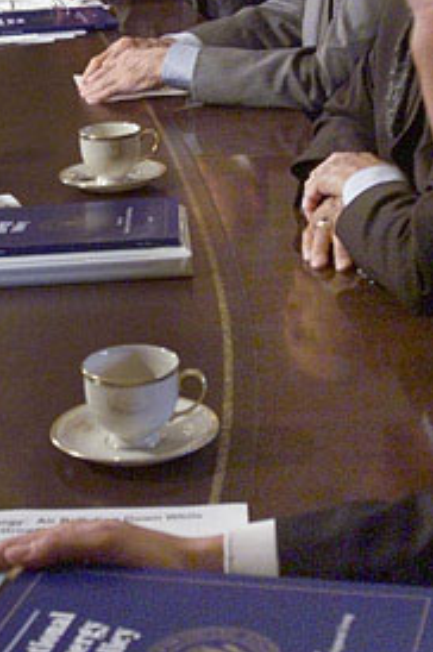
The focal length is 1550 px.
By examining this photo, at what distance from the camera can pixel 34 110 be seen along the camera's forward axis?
2680 millimetres

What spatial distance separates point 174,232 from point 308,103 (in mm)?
872

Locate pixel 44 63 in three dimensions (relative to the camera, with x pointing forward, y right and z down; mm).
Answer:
(3082, -343, -523)

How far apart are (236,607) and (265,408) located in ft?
1.54

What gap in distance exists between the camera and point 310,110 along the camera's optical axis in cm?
268

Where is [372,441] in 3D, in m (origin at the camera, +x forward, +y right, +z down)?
(1.42, 0.14, 0.11)

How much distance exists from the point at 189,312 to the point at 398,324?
23 cm

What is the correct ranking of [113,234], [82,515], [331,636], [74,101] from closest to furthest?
[331,636] → [82,515] → [113,234] → [74,101]

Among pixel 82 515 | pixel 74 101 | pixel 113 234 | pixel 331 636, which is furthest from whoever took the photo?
pixel 74 101

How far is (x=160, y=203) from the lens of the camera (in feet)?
6.51

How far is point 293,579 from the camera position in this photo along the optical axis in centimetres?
107

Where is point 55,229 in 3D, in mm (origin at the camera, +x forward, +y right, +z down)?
(1894, -196, -118)

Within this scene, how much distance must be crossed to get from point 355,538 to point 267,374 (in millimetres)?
428

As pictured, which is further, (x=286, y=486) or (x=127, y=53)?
(x=127, y=53)

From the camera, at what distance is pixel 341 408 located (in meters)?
1.49

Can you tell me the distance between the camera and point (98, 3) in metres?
3.61

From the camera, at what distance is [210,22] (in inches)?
131

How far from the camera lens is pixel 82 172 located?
7.31ft

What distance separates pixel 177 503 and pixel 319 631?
1.10ft

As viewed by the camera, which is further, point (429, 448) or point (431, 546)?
point (429, 448)

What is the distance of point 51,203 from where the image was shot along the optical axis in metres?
2.15

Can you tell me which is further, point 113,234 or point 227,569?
point 113,234

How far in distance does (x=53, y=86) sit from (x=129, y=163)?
708mm
